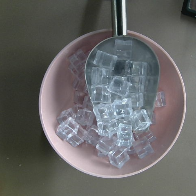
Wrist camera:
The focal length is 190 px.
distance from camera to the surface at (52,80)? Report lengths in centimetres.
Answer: Close to 26.0 cm.
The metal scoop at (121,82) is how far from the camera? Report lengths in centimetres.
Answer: 25.7 cm.
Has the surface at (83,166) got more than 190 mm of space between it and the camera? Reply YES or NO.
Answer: YES
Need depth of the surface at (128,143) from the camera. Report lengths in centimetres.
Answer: The surface at (128,143) sits about 26.5 cm away.
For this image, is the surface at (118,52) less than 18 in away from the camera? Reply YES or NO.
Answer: YES
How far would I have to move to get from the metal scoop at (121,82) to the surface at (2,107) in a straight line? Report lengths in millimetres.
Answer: It's about 211 mm.
